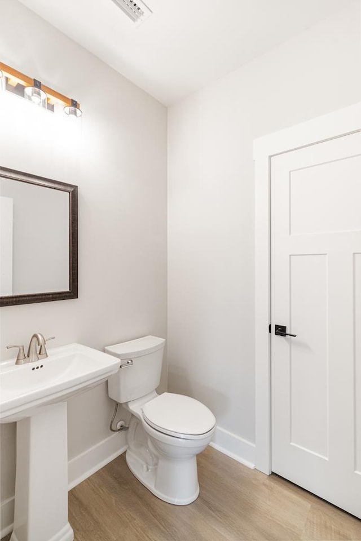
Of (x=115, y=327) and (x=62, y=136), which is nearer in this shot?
(x=62, y=136)

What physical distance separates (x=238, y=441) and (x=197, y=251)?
1372mm

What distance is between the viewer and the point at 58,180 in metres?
1.57

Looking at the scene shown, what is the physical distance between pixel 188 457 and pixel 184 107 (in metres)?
2.45

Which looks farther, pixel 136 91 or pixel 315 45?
pixel 136 91

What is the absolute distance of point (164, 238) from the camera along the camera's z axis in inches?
89.8

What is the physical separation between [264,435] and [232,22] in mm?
2472

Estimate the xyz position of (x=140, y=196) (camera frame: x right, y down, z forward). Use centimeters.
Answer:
(-30, -57, 206)

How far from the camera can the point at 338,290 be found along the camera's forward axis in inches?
56.9

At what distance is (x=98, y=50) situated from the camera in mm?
1696

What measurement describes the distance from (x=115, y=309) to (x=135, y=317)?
20 cm

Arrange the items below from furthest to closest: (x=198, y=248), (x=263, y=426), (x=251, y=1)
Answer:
(x=198, y=248)
(x=263, y=426)
(x=251, y=1)

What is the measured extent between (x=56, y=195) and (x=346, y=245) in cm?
162

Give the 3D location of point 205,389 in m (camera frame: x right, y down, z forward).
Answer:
(0.19, 0.91, 2.05)

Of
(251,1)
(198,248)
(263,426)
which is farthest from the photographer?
(198,248)

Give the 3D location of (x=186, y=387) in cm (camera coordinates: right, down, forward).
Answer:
(5, 95, 218)

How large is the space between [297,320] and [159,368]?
1003 millimetres

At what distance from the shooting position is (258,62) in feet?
5.74

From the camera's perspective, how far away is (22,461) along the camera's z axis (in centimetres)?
123

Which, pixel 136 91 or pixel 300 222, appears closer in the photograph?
pixel 300 222

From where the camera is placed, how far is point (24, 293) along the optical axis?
1.41m

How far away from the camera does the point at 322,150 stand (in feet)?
4.88

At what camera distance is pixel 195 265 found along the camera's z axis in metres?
2.10
